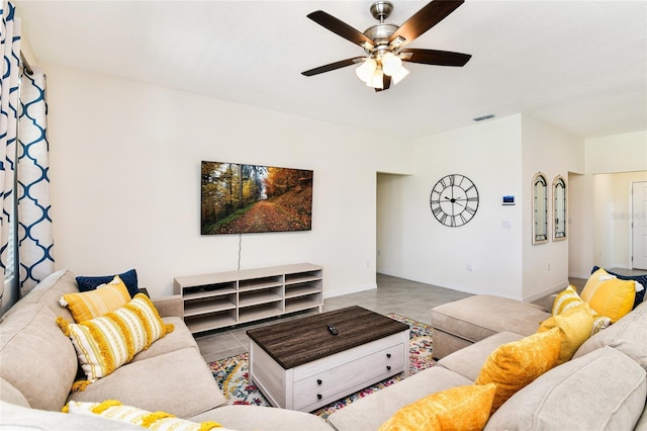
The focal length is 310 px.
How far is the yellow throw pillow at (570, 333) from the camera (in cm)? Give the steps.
Endpoints: (540, 332), (585, 302)
Real size ≈ 25.1 cm
Size in pixels = √((585 - 540)² + (332 - 302)²) = 54 px
Depth = focal length · real size / size in pixels = 310 · 25.1 / 54 = 144.1 cm
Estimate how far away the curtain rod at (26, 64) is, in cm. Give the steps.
Endpoints: (19, 52), (32, 74)
Real size ≈ 19.0 cm
Size in pixels = √((32 - 19)² + (74 - 52)²) = 26 px
Depth = focal length · real size / size in pixels = 310 · 19.0 / 26 = 226.5 cm
